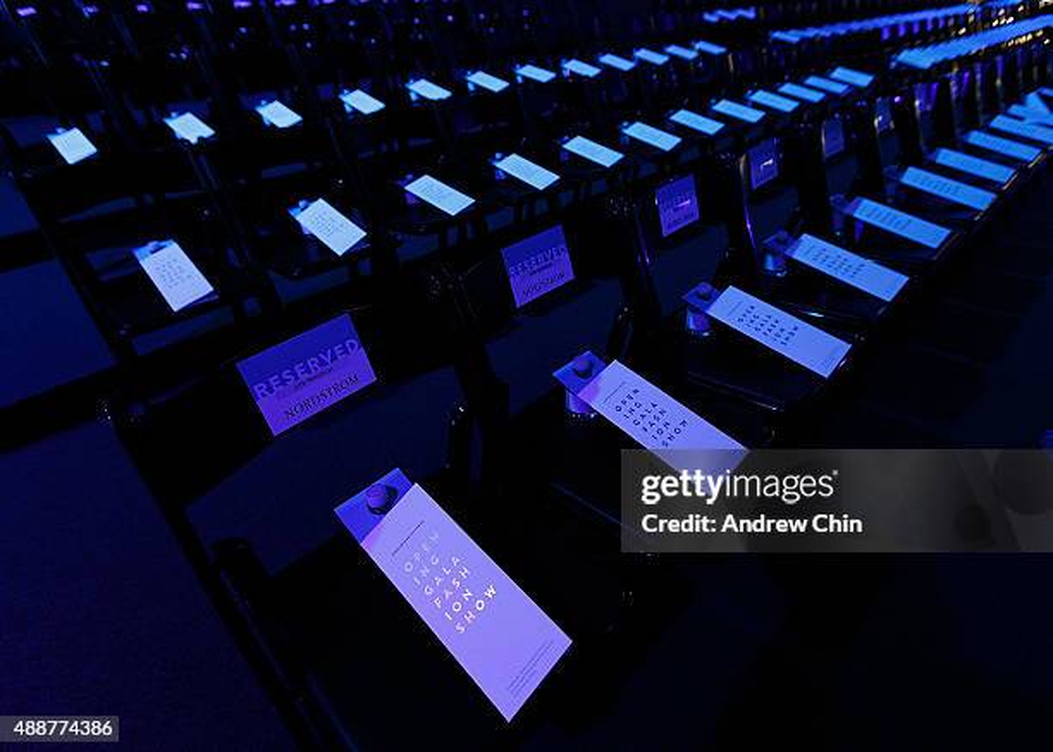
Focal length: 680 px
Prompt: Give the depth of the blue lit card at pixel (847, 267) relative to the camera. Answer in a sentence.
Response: The camera is separated from the blue lit card at pixel (847, 267) by 117.8 cm.

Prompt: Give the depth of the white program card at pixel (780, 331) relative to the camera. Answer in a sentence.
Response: The camera is separated from the white program card at pixel (780, 331) by 101.5 cm.

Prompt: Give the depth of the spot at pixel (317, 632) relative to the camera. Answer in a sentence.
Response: The camera is separated from the spot at pixel (317, 632) by 78.5 cm.

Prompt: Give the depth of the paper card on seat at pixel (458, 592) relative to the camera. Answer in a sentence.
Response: The camera is separated from the paper card on seat at pixel (458, 592) by 71.2 cm.

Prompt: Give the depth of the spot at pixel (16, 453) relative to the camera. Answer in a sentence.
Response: The camera is separated from the spot at pixel (16, 453) by 148.7 cm.

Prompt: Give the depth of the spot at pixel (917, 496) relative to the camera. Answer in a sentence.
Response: The camera is separated from the spot at pixel (917, 496) by 132.1 cm.

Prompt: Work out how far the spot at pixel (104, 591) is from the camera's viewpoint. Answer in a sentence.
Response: The camera is separated from the spot at pixel (104, 591) by 119.8 cm.

